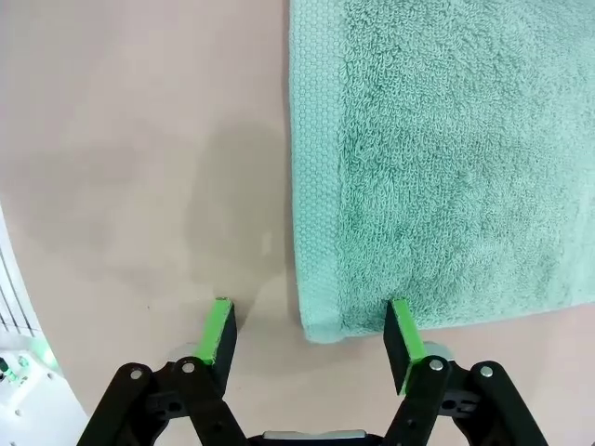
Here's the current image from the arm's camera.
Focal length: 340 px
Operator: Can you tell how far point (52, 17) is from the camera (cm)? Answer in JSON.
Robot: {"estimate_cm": 9.6}
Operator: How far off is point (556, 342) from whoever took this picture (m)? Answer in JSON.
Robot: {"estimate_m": 0.168}
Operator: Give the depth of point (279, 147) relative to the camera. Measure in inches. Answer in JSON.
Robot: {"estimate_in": 4.8}
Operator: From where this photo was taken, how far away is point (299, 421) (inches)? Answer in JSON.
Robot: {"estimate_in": 7.1}
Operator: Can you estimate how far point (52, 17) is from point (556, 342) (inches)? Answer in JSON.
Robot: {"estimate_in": 13.1}
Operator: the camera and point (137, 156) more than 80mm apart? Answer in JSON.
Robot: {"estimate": true}
